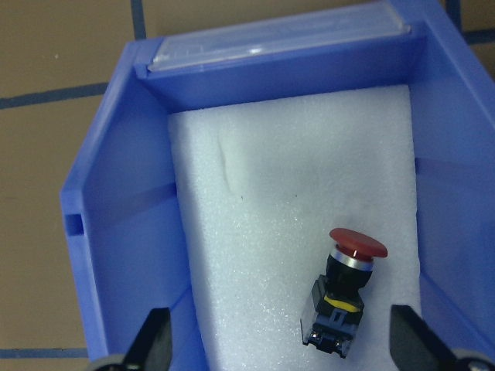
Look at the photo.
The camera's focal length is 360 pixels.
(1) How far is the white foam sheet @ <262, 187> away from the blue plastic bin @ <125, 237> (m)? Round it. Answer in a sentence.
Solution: My estimate is 0.11 m.
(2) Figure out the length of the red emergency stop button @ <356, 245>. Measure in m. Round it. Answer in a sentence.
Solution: It comes to about 0.04 m.
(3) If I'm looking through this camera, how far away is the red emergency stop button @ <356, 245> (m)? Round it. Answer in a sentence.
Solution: The depth is 0.23 m.
